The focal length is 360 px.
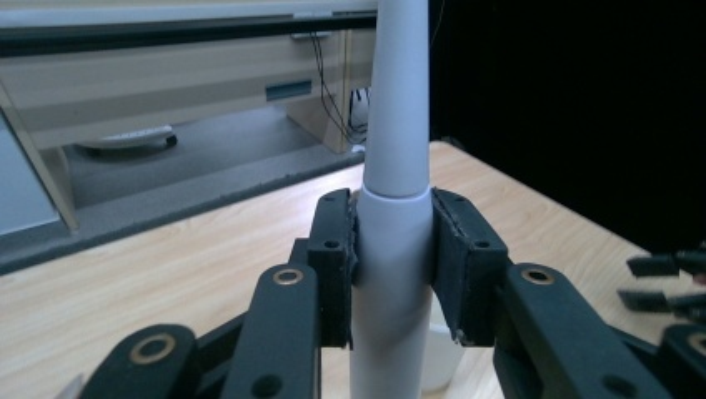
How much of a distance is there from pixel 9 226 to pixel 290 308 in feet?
5.337

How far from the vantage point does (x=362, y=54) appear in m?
1.619

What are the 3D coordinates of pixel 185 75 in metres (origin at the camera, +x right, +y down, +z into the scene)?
(-0.589, -0.437, 1.264)

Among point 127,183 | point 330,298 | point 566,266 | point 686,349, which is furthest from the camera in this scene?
point 127,183

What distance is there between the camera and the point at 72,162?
1680 mm

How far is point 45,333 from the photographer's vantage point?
13.28 inches

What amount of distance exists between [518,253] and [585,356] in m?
0.454

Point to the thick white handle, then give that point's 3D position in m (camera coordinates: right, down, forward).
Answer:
(392, 250), at (0.010, 0.013, 0.092)

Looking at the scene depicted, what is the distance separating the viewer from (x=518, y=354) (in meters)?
0.068

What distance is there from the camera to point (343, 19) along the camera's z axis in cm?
136.0

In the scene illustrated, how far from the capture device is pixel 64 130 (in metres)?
1.145

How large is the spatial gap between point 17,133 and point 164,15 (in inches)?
22.21

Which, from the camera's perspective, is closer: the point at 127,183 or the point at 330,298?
the point at 330,298

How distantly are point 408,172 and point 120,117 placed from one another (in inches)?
55.61

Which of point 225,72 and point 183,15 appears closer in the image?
point 183,15

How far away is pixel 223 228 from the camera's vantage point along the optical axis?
0.471m

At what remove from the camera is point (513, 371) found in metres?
0.067

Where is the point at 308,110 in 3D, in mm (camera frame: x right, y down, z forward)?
(-239, -481, 1945)
